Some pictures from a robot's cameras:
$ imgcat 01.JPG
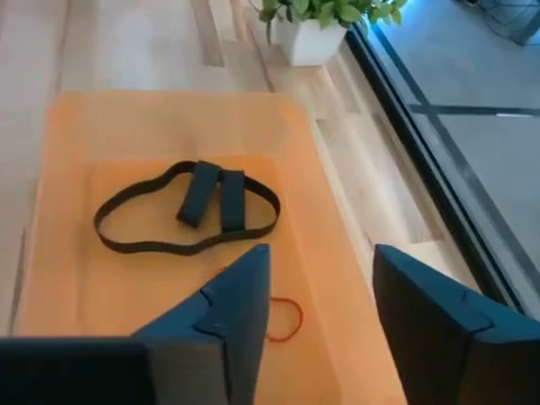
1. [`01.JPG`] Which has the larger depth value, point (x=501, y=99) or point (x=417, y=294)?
point (x=501, y=99)
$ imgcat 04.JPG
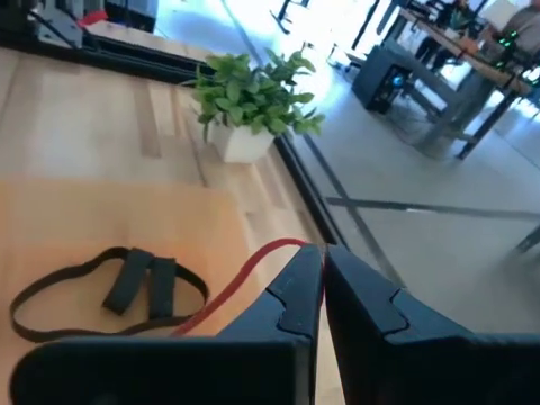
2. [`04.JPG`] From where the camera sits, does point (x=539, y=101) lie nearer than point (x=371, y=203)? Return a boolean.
false
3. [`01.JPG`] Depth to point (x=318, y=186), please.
about 33.7 cm
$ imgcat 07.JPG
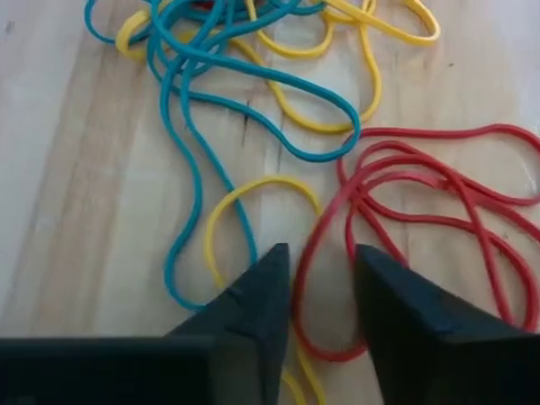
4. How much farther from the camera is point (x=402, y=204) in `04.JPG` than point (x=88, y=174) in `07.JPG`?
230.5 cm
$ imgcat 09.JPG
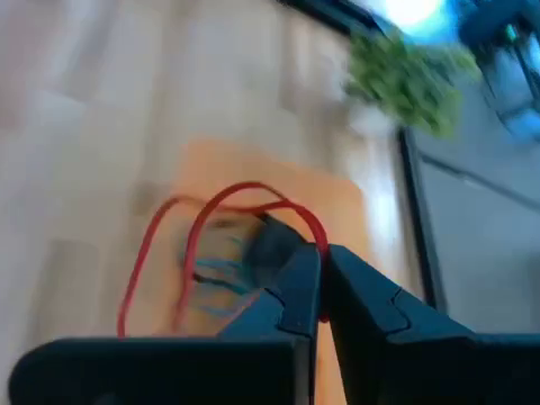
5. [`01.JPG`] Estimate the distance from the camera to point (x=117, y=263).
about 27.3 cm
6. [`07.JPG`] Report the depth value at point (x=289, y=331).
about 10.5 cm
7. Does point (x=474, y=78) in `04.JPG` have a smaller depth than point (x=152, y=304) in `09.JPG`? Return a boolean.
false
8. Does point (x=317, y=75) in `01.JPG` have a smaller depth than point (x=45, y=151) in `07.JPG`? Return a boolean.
false
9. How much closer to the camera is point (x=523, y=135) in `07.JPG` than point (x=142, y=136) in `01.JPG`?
18.9 cm
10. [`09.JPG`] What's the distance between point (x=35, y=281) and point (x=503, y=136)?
about 337.6 cm
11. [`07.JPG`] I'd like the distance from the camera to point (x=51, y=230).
about 11.6 cm
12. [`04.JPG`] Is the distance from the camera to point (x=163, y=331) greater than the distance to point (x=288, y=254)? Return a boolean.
false
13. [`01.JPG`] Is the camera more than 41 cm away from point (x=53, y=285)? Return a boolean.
false
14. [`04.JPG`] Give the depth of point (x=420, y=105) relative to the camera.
about 368.2 cm
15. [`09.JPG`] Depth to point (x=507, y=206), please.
about 245.2 cm
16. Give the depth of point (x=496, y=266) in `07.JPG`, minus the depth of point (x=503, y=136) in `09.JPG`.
-275.3 cm
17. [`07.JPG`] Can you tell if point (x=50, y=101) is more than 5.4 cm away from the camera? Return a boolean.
true
